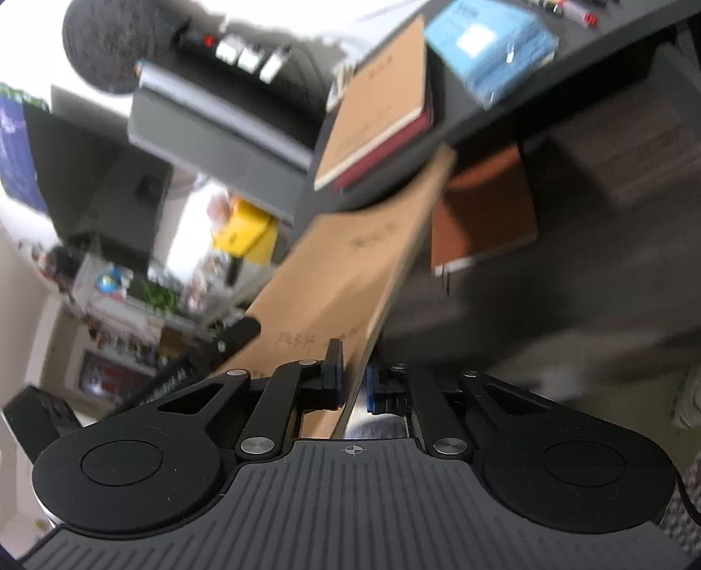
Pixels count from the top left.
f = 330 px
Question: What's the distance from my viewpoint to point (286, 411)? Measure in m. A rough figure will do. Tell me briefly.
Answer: It's about 0.07m away.

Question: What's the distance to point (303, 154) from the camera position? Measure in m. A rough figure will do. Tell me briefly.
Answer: The camera is 0.65m from point (303, 154).

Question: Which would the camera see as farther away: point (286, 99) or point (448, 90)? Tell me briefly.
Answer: My answer is point (286, 99).

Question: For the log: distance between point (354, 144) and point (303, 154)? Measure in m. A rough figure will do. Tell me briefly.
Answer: Looks like 0.34m.

